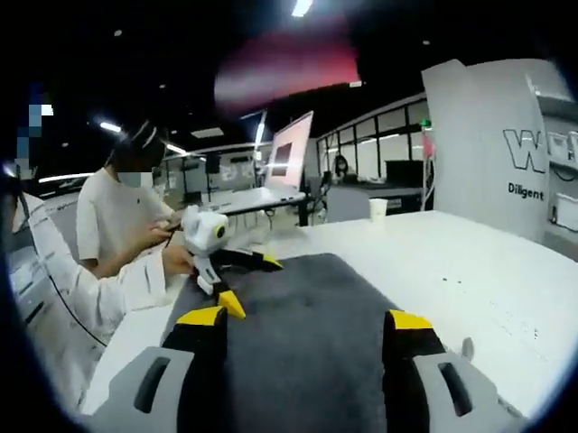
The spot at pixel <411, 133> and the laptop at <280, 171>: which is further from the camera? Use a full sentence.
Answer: Given the spot at pixel <411, 133> and the laptop at <280, 171>, the farther one from the lens is the spot at pixel <411, 133>.
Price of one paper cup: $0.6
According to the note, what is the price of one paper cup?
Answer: $0.6
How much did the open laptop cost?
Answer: The photo doesn't show the laptop's price, so I can't tell.
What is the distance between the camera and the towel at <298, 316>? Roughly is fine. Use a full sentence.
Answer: The camera is separated from the towel at <298, 316> by 25 cm.
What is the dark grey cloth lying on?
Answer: A white table
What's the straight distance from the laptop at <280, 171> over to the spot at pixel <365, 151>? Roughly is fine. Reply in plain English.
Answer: Straight-line distance, the laptop at <280, 171> to the spot at pixel <365, 151>: 470 cm.
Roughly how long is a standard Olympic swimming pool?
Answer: An Olympic swimming pool is 50 metres long.
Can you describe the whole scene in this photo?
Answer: A gripper with yellow-tipped fingers reaches over a dark grey cloth on a white table, while another yellow-tipped gripper is held by a hand at the left. People in white tops are on the left side, near an open laptop. Behind them is an office-like room with a dark ceiling, bright lights and glass partitions.
